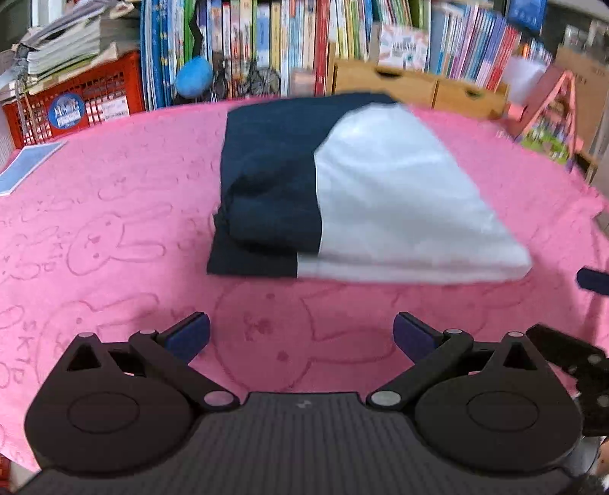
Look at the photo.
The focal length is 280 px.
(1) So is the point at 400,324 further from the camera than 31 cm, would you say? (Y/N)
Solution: N
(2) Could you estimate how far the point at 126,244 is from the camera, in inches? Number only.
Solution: 7.6
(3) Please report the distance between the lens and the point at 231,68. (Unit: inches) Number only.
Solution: 17.7
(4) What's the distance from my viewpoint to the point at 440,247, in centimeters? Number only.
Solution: 17.1
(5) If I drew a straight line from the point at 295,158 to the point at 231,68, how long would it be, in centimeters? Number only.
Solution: 38.9
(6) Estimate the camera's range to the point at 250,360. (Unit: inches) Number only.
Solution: 5.5
